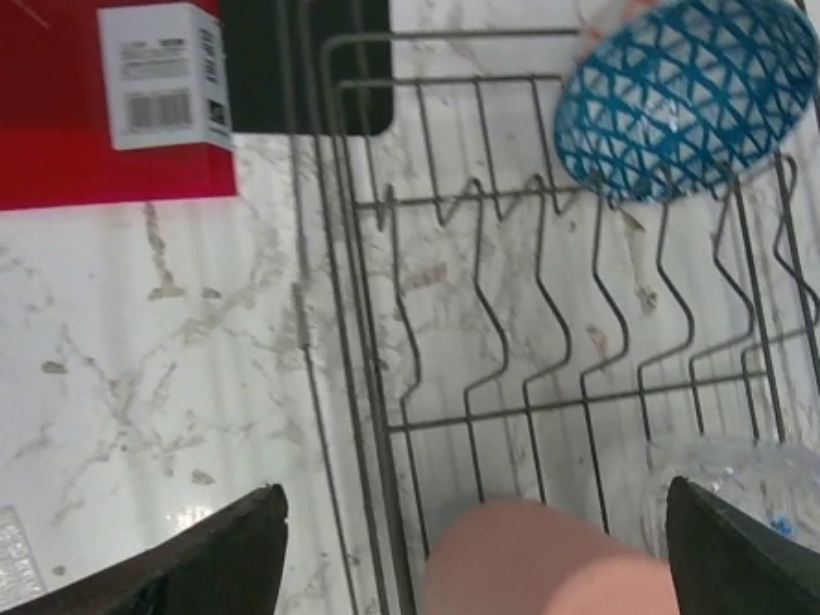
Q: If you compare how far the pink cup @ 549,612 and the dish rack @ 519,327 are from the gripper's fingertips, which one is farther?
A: The dish rack
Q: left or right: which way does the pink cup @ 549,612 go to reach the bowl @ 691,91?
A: Right
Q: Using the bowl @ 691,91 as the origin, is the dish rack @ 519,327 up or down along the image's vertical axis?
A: Down
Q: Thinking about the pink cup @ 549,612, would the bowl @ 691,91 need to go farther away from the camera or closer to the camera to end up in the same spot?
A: Closer
